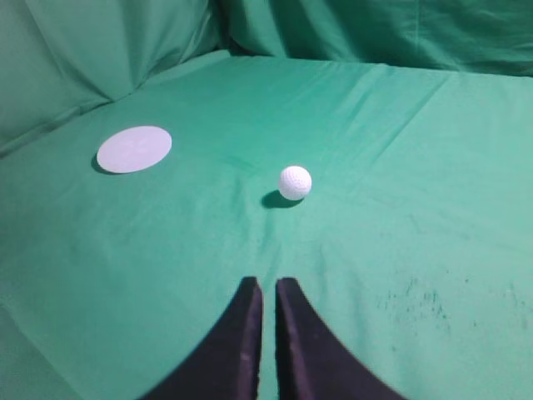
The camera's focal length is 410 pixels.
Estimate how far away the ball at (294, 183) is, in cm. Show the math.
Actual size ≈ 4.0 cm
Edge pixels: (294, 166), (294, 200)
Size in pixels = 200 - 166 = 34 px
Depth = focal length × actual size / size in pixels = 410 × 4.0 / 34 = 48.2 cm
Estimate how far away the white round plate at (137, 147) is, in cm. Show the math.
Actual size ≈ 12.8 cm
Edge pixels: (96, 158), (171, 140)
Size in pixels = √((171 - 96)² + (158 - 140)²) = 77 px
Depth = focal length × actual size / size in pixels = 410 × 12.8 / 77 = 68.2 cm
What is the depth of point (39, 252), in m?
0.520
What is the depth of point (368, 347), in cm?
32.4
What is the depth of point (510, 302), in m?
0.329
